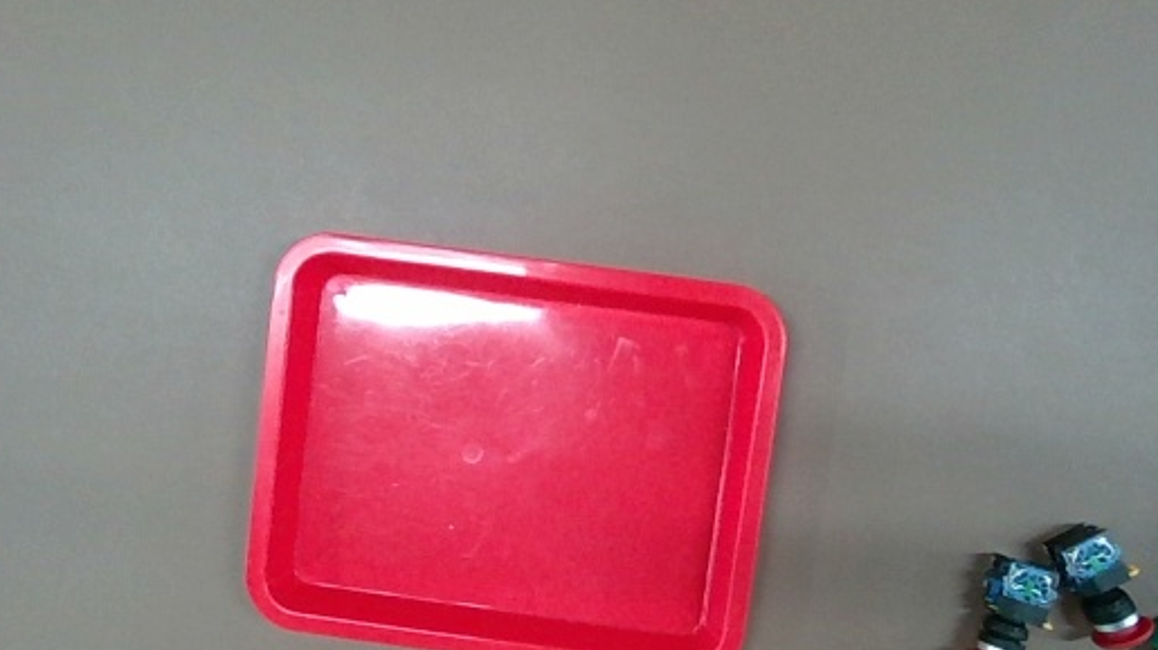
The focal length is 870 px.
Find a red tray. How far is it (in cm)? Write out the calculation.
Pixel: (513, 464)
Opposite edges: (259, 425), (763, 490)
Apparent span = sqrt((763 - 259)**2 + (490 - 425)**2) = 508 px
True span ~ 33.4 cm
Distance = focal length * true span / apparent span = 870 * 33.4 / 508 = 57.2 cm
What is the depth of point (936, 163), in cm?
58.3
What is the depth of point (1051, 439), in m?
0.597
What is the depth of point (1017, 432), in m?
0.597
